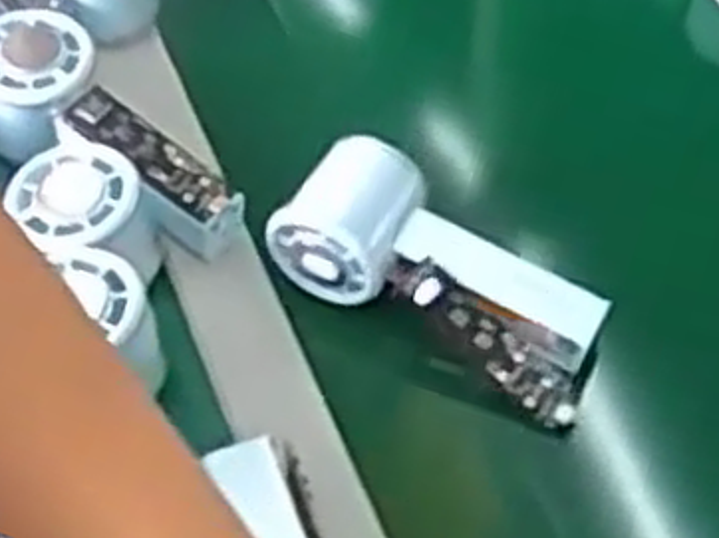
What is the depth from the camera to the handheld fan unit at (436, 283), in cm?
62.3
